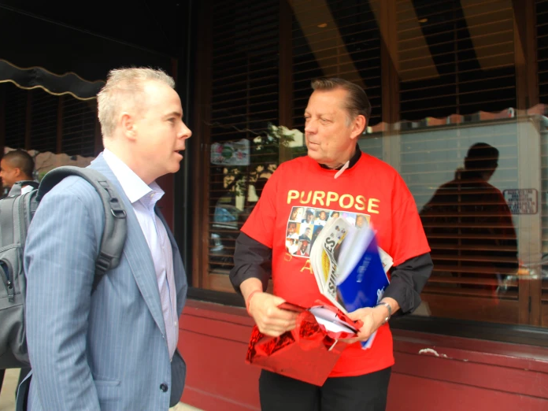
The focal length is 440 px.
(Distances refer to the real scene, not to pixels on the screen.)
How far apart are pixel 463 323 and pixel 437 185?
1.04m

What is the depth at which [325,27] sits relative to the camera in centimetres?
360

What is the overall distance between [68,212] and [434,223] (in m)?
2.68

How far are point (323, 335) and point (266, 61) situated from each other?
3046 mm

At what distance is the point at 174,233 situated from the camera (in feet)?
13.0

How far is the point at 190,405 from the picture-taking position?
339 cm

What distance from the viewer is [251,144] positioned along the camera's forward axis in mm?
4001

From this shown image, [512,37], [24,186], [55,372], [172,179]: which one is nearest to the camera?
[55,372]

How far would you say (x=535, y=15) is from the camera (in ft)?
9.36

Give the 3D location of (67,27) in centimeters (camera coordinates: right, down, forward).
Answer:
(-147, -126, 313)

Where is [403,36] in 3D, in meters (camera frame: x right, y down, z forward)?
(0.96, -1.25, 3.31)

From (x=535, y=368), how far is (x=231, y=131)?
2900 millimetres

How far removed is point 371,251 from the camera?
4.71 ft

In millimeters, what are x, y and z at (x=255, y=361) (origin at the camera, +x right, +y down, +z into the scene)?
(-64, 535, 1526)

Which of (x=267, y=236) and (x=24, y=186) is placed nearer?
(x=267, y=236)

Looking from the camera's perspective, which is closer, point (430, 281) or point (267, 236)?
point (267, 236)

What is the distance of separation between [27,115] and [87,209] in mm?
5855

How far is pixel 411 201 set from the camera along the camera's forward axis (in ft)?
5.74

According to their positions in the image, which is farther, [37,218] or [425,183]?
[425,183]

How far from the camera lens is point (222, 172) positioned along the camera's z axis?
161 inches

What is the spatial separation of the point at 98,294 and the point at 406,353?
194 cm

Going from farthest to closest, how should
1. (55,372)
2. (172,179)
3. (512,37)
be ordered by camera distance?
(172,179) → (512,37) → (55,372)

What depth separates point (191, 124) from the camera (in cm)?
403
